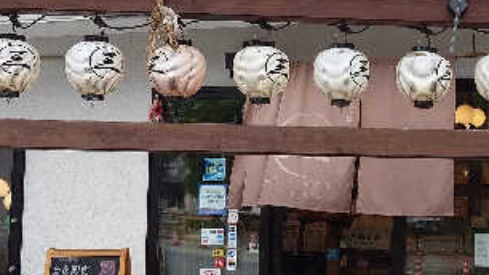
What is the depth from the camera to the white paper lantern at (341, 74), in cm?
400.4
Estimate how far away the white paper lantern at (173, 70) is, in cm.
403.9
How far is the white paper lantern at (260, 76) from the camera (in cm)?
402.3
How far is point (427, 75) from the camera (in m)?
4.00
